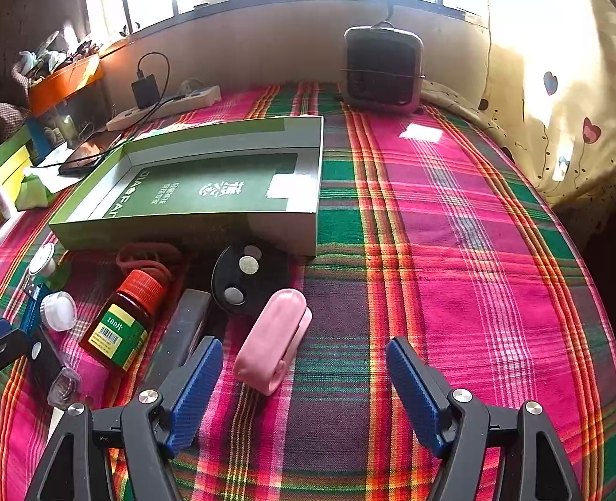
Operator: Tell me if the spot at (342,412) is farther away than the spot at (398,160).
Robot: No
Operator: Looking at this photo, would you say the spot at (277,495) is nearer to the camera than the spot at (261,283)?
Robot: Yes
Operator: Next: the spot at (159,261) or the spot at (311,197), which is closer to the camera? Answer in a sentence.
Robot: It's the spot at (159,261).
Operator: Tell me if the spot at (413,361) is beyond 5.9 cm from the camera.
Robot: Yes
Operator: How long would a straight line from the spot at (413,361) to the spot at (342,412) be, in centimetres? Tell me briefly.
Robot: roughly 4.5 cm
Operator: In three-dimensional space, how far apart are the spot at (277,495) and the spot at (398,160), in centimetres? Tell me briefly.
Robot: roughly 28.0 cm
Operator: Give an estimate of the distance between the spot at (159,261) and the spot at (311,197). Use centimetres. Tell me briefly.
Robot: About 12.0 cm, straight-line.
